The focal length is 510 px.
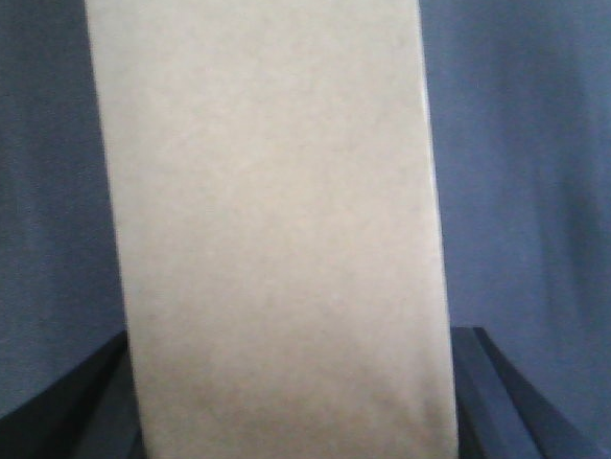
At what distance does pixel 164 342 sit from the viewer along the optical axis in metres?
0.081

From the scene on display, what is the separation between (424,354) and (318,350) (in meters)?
0.016

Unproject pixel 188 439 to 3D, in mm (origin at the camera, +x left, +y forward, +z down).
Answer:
(18, 81, 32)

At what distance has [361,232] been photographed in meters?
0.080

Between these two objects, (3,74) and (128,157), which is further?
(3,74)

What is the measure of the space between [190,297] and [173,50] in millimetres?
38

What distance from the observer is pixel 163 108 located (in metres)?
0.080

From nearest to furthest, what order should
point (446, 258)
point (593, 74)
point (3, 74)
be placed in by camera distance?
point (3, 74)
point (446, 258)
point (593, 74)

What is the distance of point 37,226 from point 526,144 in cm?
39.2

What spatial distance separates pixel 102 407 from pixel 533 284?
1.426 ft

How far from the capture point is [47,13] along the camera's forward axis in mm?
271

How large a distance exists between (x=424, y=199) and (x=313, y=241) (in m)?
0.018

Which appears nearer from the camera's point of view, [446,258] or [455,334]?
[455,334]

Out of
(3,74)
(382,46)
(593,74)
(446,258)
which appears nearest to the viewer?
(382,46)

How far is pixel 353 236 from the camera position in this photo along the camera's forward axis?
8.0 cm

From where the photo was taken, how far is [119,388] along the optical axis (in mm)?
86

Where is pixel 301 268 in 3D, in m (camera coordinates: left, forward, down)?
(0.001, 0.080, 0.006)

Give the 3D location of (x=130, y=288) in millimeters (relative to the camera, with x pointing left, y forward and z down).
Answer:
(28, 82, 9)

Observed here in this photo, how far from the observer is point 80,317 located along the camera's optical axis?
271mm

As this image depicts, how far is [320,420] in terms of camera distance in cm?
7.9

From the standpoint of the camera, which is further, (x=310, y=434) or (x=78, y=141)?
(x=78, y=141)

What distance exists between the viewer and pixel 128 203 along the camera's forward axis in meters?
0.082

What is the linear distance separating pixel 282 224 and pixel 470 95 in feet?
1.285
